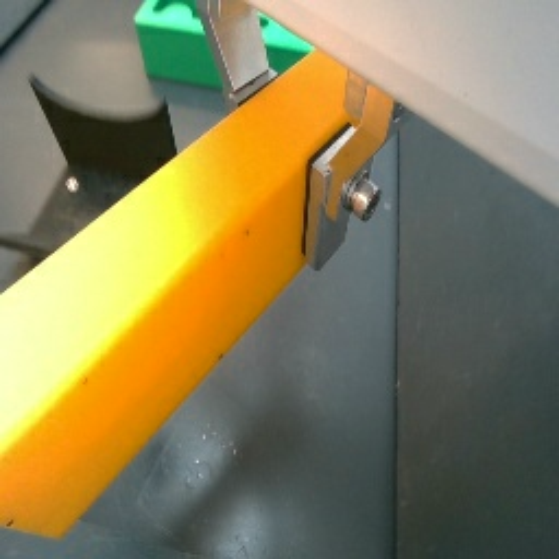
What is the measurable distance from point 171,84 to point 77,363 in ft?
1.218

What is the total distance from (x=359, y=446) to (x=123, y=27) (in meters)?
0.489

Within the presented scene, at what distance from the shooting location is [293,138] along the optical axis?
132 millimetres

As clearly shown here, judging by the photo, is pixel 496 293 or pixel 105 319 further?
pixel 496 293

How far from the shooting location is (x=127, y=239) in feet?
0.368

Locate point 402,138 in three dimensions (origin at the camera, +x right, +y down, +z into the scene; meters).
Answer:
(0.137, -0.111, 0.357)

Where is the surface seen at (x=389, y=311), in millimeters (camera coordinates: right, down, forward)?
(96, 20, 280)

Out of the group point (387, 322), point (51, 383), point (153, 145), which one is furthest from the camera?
point (153, 145)

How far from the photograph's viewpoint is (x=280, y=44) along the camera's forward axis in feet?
1.164

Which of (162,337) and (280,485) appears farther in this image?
(280,485)

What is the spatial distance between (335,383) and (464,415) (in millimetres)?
86

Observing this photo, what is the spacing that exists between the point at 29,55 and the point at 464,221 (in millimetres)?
517

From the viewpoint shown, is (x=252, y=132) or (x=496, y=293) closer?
(x=252, y=132)

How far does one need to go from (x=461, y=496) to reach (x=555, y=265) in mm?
113

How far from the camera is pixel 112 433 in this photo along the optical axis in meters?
0.119

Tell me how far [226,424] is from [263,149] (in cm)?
16.2

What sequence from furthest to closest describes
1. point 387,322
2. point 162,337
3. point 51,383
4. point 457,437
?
1. point 387,322
2. point 457,437
3. point 162,337
4. point 51,383

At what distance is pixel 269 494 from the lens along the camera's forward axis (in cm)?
22.2

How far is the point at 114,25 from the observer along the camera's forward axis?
0.462 m

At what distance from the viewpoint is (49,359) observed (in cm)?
9.7

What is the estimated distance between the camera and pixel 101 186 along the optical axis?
326 mm

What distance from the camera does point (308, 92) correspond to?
0.469ft

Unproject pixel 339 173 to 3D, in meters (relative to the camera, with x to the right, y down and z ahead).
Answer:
(0.025, -0.030, 0.128)
